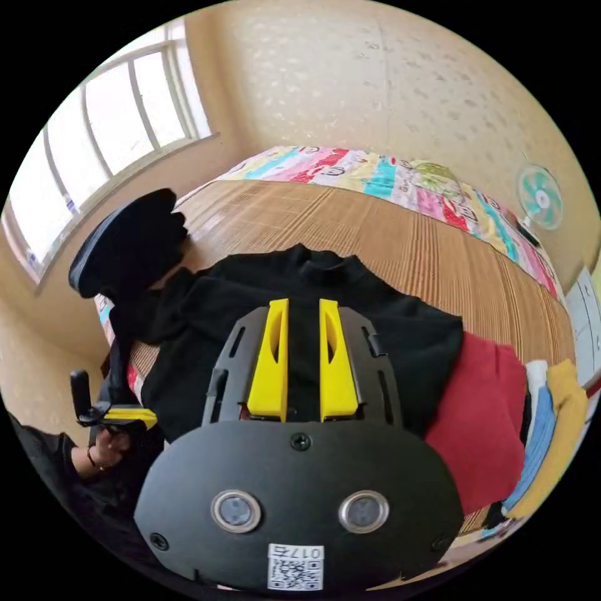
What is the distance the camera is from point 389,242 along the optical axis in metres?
0.477

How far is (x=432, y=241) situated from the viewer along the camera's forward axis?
1.561 feet

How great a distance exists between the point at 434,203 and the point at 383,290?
0.709 meters

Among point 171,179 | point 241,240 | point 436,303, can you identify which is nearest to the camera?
point 436,303

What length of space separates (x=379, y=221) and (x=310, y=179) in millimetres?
462

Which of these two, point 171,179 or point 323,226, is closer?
point 323,226

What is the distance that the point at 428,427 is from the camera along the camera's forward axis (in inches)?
7.86

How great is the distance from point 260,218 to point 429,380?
67.2 cm

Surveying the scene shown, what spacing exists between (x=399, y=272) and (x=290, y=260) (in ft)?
0.922

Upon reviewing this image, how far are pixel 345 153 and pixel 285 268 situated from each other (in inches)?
51.89

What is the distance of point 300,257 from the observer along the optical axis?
1.372ft

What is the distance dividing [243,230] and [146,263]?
1.134 feet

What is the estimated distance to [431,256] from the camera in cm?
44.2

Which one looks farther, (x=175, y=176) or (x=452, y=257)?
(x=175, y=176)

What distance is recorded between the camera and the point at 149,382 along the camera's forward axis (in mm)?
285

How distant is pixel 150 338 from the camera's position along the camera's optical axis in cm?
34.8

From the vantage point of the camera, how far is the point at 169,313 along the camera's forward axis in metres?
0.370

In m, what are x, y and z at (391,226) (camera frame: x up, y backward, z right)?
(0.276, -0.519, 0.306)

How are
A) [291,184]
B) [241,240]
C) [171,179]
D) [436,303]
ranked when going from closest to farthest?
[436,303] < [241,240] < [291,184] < [171,179]

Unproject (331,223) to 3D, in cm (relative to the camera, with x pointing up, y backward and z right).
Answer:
(27.3, -53.4, 9.7)

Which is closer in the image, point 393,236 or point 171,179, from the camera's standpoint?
point 393,236

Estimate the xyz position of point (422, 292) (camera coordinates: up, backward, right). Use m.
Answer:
(0.038, -0.381, 0.303)

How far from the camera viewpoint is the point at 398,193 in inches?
26.19
